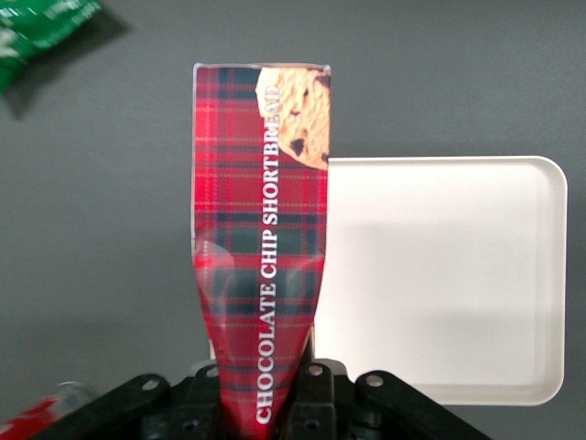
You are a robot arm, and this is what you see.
Query: What's the depth of point [5, 247] in this frame (inches)? Answer in a sentence.
Result: The depth of point [5, 247] is 16.3 inches.
Query: Along the viewing direction, how far away is point [494, 46] (inches)? Answer in a sentence.
Result: In camera coordinates, point [494, 46] has a depth of 15.1 inches.
Query: What distance is point [504, 330] from the camera at (inches)? Answer in a sentence.
Result: From the look of it, point [504, 330] is 15.6 inches from the camera.
